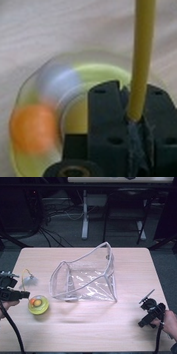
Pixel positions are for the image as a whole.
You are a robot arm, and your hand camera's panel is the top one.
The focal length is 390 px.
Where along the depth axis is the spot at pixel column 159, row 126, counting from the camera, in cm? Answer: 9.4 centimetres.
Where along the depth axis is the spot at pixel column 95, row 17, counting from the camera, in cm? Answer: 26.8 centimetres.
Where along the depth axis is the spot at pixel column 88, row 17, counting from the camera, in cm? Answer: 26.7 centimetres.
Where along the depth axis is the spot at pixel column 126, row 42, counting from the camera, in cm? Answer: 26.6 centimetres.
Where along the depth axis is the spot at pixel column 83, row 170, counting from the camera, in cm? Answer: 7.7 centimetres.
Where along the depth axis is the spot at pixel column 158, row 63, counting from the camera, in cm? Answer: 26.6 centimetres.
